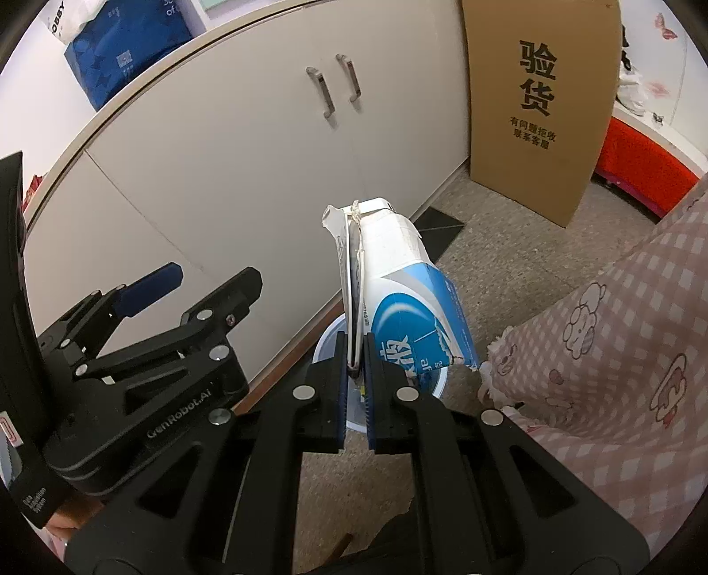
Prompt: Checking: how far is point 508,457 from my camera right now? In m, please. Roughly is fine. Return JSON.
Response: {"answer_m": 0.05}

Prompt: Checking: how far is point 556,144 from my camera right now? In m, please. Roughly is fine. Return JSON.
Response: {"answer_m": 0.57}

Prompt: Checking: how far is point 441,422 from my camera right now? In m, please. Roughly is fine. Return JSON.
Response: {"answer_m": 0.06}

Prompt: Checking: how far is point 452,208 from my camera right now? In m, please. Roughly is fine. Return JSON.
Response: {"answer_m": 0.92}

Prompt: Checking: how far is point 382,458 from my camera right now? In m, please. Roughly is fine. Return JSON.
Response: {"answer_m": 0.57}

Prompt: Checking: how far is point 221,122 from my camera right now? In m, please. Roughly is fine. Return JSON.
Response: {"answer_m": 0.31}

